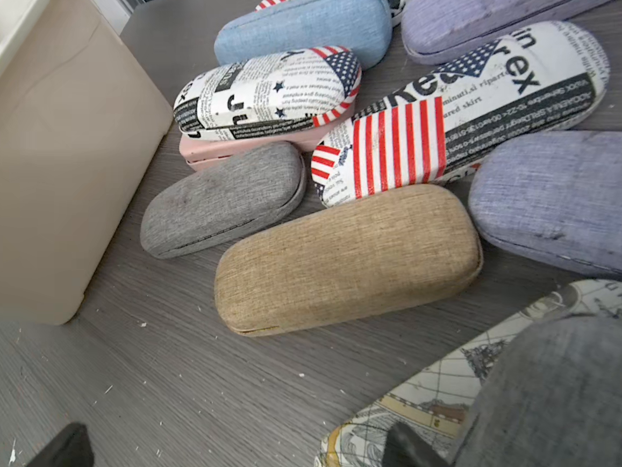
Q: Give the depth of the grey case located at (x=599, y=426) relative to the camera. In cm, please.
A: 11.7
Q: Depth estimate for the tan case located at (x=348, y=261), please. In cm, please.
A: 20.5
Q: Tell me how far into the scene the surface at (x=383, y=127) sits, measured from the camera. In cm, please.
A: 23.3
